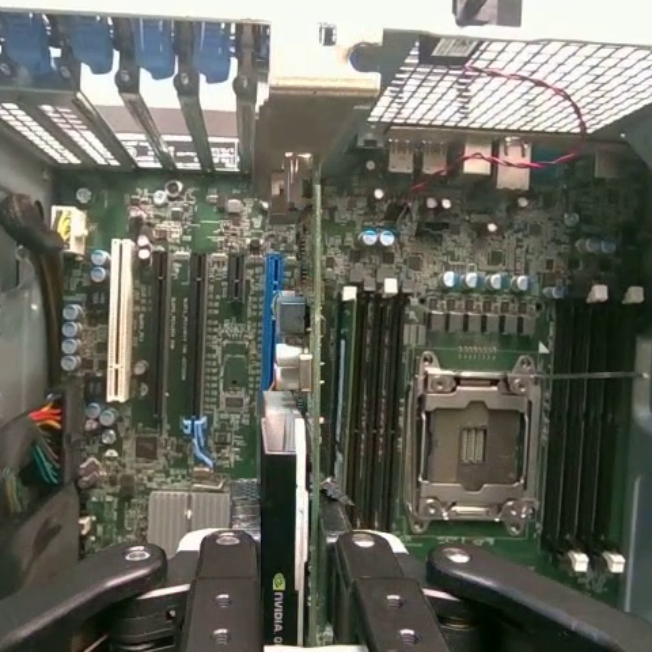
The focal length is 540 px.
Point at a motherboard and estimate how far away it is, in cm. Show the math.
Pixel: (477, 295)
Edge pixels: (61, 342), (626, 380)
Size in pixels = √((626 − 61)² + (380 − 342)²) = 566 px
True size ≈ 31.4 cm
Distance from the camera = focal length × true size / size in pixels = 540 × 31.4 / 566 = 30.0 cm
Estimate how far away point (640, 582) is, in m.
0.291
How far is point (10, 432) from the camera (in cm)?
23.5
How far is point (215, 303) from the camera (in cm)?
29.4
